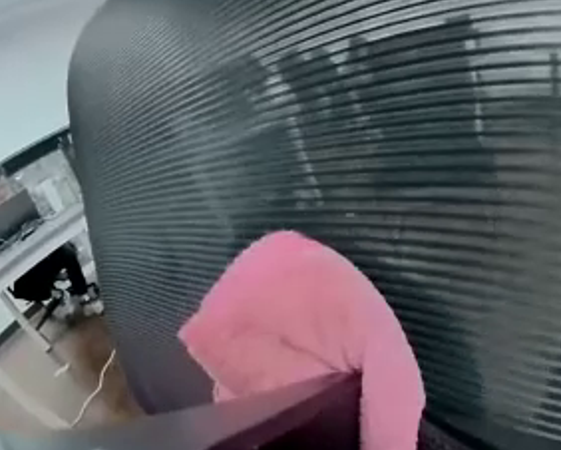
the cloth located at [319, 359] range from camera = 11.1 cm
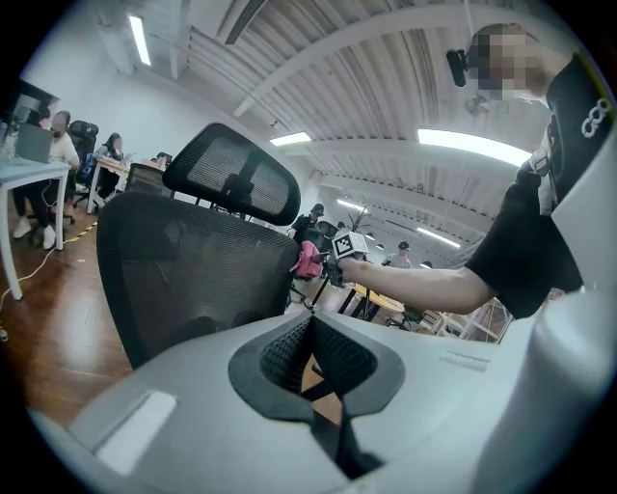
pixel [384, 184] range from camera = 335.5 cm
